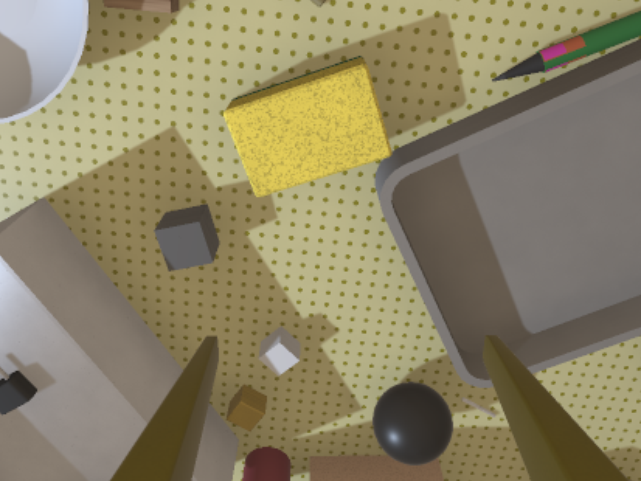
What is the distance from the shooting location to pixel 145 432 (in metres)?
0.127

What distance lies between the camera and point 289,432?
536 millimetres

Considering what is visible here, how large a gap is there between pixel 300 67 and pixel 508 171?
0.169 meters

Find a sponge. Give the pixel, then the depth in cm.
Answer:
(308, 128), 37.2 cm

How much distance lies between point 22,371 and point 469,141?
42.0 cm

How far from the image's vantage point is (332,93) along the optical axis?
0.363 meters

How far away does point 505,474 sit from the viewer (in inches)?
22.04

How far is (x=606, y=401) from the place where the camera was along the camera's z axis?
52.1cm

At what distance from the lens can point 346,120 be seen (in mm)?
370

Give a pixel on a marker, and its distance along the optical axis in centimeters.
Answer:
[604, 36], 37.2 centimeters

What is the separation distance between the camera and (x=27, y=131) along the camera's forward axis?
410 mm

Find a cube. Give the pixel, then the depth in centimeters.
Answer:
(187,238), 41.1 centimeters

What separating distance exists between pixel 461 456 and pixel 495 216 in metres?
0.250

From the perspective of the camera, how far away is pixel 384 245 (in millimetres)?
453

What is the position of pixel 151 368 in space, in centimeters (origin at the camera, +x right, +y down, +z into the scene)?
(-13.6, 10.3, 46.1)

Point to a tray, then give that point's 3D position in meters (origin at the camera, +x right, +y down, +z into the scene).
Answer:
(589, 204), at (0.202, -0.028, 0.435)

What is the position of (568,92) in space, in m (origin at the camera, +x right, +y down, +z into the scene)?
(0.157, -0.094, 0.364)
